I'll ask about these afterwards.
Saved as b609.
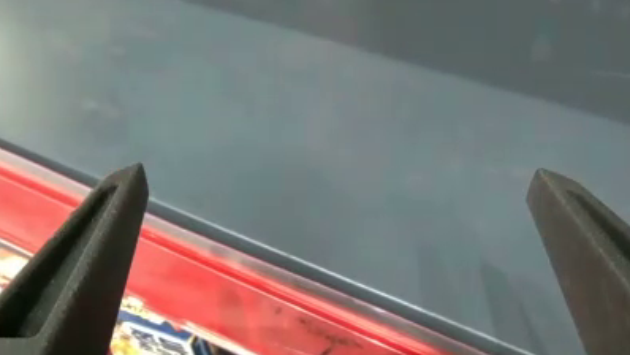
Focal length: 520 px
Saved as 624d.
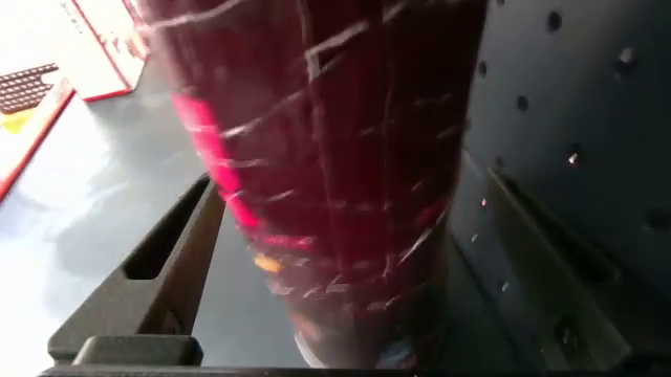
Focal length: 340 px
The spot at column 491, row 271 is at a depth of 16.5 centimetres.
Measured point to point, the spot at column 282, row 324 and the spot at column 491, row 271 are 11.0 centimetres apart.
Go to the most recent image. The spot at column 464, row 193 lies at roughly 17.9 centimetres from the camera.
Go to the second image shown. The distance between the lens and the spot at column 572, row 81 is 9.9 centimetres.
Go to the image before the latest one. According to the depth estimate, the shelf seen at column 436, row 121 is 25.3 centimetres from the camera.
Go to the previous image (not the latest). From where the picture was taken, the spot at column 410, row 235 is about 21.0 centimetres away.
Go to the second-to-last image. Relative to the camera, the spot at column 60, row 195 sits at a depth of 22.0 centimetres.
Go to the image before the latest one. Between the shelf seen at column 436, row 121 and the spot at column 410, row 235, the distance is 7.0 centimetres.
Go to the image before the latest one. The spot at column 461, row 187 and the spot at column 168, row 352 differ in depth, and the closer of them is the spot at column 461, row 187.
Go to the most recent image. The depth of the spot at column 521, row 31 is 11.7 centimetres.
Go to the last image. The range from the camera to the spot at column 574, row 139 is 10.2 centimetres.
